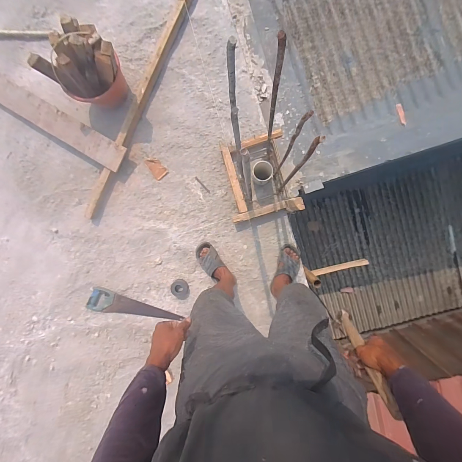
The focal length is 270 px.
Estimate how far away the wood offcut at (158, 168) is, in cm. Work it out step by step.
Endpoints: (147, 158), (163, 177)
Physical span ≈ 13.3 cm
Span in pixels = √((163 − 147)² + (177 − 158)²) = 25 px
Distance = focal length × physical span ÷ span in pixels = 270 × 13.3 ÷ 25 = 143.6 cm
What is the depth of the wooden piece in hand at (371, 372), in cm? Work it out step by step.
Endpoints: (340, 312), (400, 420)
Physical span ≈ 31.6 cm
Span in pixels = √((400 − 340)² + (420 − 312)²) = 124 px
Distance = focal length × physical span ÷ span in pixels = 270 × 31.6 ÷ 124 = 68.8 cm
